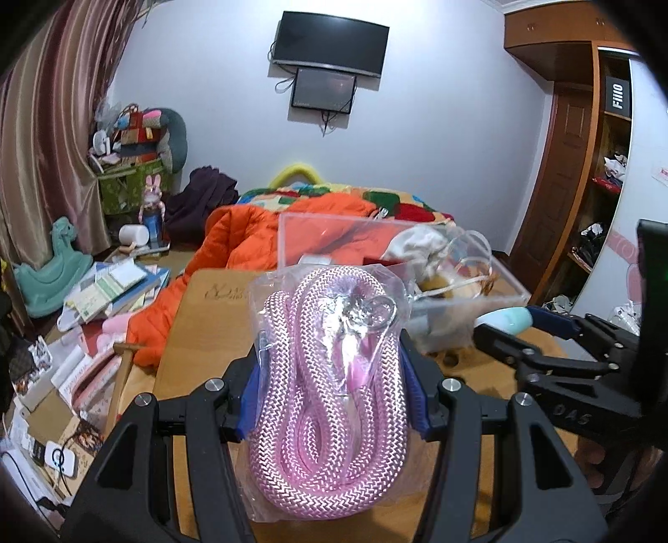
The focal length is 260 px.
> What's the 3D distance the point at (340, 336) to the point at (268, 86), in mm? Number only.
1823
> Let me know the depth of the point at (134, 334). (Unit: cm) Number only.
33.2
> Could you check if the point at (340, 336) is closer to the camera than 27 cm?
yes
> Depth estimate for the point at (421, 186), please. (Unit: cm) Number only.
187.2
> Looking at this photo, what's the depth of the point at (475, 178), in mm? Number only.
1858
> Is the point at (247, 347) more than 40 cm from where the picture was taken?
no
